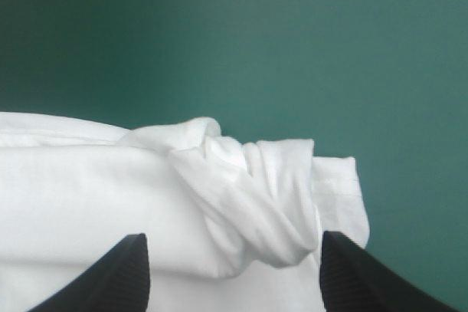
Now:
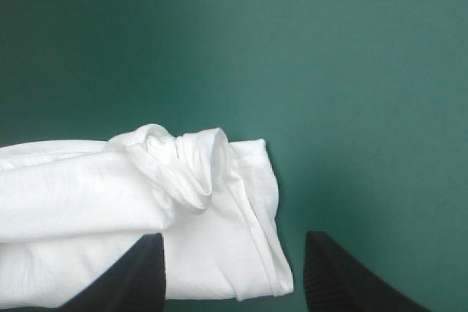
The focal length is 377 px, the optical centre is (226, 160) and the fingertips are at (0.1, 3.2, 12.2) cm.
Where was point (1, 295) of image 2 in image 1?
out of view
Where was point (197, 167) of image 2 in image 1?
[286, 197]
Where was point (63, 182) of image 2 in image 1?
[56, 180]
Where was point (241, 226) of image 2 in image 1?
[310, 273]
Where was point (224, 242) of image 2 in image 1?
[286, 293]
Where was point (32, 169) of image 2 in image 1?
[7, 153]
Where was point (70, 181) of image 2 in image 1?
[68, 181]
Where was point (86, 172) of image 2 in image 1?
[95, 172]
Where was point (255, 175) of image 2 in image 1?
[341, 207]
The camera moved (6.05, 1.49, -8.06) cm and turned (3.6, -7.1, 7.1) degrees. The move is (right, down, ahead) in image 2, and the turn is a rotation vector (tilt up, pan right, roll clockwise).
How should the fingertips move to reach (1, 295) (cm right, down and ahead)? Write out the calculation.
Same point in image 1: out of view, so can't triangulate
Depth ≈ 28.7 cm
Right of the camera ≈ -16.8 cm
Down from the camera ≈ 10.2 cm
Offset = (right, down, depth) - fingertips = (-16.8, 10.2, 28.7) - (0.1, 3.2, 12.2) = (-16.9, 7.0, 16.5) cm
Between the fingers? no
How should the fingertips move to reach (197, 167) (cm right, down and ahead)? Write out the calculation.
Same point in image 1: (286, 197)
Lens distortion: small
With the camera's turn undone = (286, 197) rotated by (-3.6, 7.1, -7.1) degrees = (342, 212)
Shift in x = 342 - 197 = 145 px
Pixels from centre = 342 - 226 = 116 px
Depth = (focal length * move right - pixels from centre * move ahead) / shift = (377 * 6.05 - 116 * (-8.06)) / 145 = (2280.85 - (-934.96)) / 145 = 3215.81 / 145 = 22.2 cm
Right of the camera = (x - centre x) * depth / focal length = (197 - 226) * 22.2 / 377 = -1.7 cm
Down from the camera = (y - centre y) * depth / focal length = (167 - 160) * 22.2 / 377 = 0.4 cm
Offset = (right, down, depth) - fingertips = (-1.7, 0.4, 22.2) - (0.1, 3.2, 12.2) = (-1.8, -2.8, 10.0) cm
Between the fingers? no
